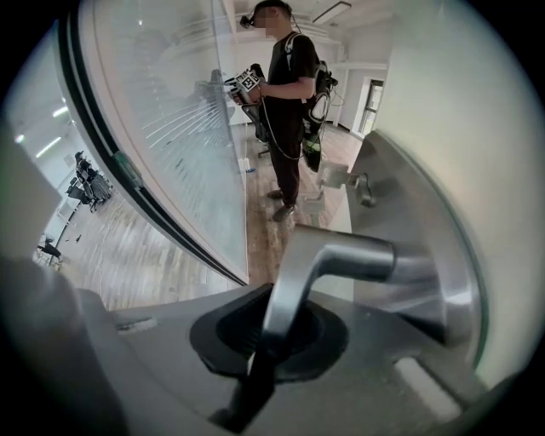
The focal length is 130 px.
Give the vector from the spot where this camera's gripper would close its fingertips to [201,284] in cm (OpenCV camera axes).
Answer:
(-63.2, 51.3, 85.2)

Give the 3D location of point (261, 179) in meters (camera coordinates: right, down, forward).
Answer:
(-0.202, -0.574, 1.779)

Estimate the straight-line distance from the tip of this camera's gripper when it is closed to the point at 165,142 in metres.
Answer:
0.410

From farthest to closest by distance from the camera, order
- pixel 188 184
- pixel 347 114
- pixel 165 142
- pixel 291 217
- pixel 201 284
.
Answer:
pixel 347 114, pixel 291 217, pixel 201 284, pixel 188 184, pixel 165 142

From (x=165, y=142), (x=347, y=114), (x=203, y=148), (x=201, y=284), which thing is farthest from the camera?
(x=347, y=114)

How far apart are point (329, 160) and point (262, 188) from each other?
1.423 meters

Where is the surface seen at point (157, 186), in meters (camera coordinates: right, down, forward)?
(-0.269, -0.075, 0.231)

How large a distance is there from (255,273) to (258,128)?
2005 millimetres

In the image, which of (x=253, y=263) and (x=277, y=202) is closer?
(x=253, y=263)

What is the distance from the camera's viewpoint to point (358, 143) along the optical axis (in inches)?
108.98

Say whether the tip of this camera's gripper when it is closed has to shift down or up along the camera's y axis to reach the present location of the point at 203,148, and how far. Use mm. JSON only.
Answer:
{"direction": "up", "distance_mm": 379}

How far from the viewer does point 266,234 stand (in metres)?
1.272

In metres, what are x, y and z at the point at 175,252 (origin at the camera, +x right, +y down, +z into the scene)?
(-1.028, 0.341, 1.121)

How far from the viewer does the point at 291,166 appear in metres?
1.002

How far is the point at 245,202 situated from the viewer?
1527mm

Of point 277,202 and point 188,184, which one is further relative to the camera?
point 277,202

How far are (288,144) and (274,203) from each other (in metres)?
0.745

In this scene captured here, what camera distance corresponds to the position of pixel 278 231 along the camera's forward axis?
1292 millimetres

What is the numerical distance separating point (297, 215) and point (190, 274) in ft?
4.018

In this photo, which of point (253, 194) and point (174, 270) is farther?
point (253, 194)

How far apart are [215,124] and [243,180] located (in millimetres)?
906

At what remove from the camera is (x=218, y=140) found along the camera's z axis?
0.725 m

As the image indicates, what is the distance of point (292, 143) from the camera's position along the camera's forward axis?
2.852ft

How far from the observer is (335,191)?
5.407 ft

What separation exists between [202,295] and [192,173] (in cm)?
100.0

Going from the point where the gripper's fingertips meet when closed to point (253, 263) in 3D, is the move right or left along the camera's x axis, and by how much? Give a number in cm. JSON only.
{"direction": "left", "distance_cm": 18.7}

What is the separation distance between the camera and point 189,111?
349 mm
